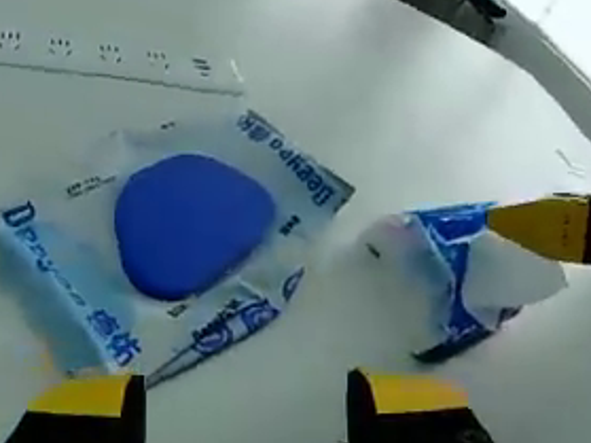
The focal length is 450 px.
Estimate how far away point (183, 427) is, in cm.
17.2
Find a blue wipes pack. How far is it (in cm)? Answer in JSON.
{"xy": [149, 263], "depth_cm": 21.1}
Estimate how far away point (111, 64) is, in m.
0.339
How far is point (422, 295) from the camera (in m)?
0.269
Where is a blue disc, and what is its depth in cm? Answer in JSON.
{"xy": [191, 217], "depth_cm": 24.5}
